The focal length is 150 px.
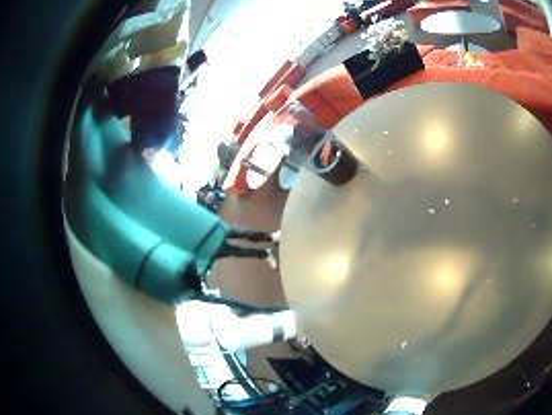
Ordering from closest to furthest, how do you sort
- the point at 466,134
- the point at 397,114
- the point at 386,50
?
the point at 466,134 → the point at 397,114 → the point at 386,50

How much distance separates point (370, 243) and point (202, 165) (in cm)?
587.1

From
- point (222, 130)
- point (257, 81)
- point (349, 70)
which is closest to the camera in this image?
point (349, 70)

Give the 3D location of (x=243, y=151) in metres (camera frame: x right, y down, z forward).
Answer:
(-0.705, -1.087, 3.082)

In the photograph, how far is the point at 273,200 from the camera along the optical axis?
2.362 meters

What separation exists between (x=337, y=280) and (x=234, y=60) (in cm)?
533.8

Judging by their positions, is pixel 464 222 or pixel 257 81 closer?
pixel 464 222

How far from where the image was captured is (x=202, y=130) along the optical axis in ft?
15.178

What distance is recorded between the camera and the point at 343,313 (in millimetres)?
332

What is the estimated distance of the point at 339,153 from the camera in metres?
0.357

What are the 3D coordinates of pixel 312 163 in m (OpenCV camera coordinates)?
(0.088, -0.110, 0.368)

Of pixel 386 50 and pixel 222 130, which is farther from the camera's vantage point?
pixel 222 130

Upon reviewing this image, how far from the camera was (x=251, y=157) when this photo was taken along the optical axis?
8.936 ft

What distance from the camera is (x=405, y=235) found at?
24.8cm

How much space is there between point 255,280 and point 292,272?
77.80 inches

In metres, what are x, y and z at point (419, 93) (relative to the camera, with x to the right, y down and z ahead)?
(0.402, -0.349, 0.240)

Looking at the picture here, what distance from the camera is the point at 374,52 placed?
468 mm

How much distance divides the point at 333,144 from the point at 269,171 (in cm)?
135.9

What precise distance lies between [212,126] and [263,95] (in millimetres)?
1883

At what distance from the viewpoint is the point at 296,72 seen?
3.303 m

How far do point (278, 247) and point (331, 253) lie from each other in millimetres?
1614

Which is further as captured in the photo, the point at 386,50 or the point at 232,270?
the point at 232,270

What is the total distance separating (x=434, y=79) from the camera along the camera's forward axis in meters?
0.262
